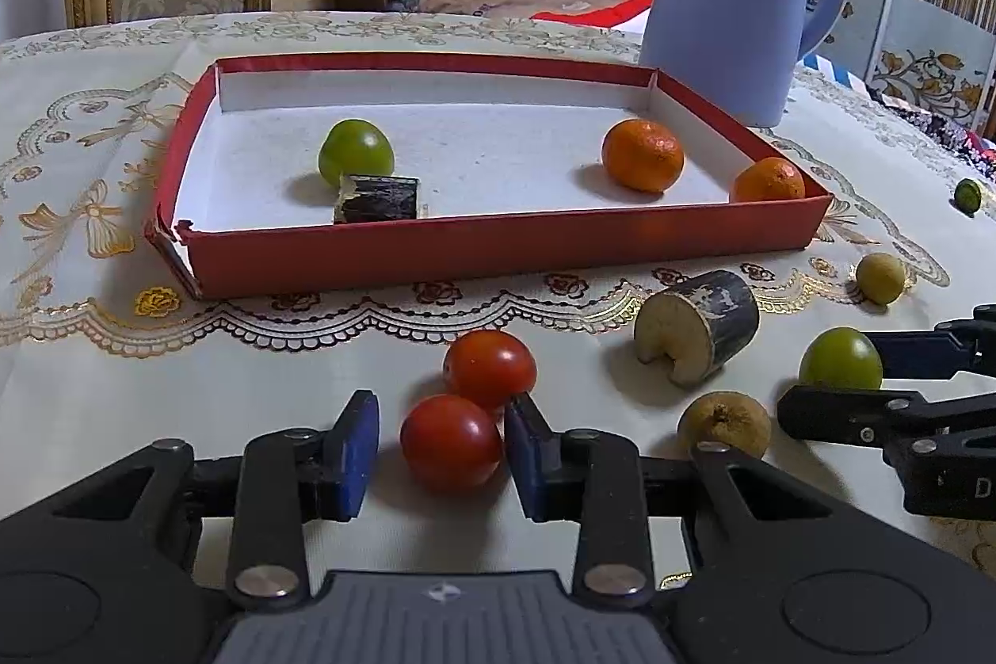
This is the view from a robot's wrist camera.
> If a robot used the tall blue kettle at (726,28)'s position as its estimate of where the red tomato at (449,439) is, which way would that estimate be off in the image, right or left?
right
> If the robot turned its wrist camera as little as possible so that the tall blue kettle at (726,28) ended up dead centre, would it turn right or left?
right
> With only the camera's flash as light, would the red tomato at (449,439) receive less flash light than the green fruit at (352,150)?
no
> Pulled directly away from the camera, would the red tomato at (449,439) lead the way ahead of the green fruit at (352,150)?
no
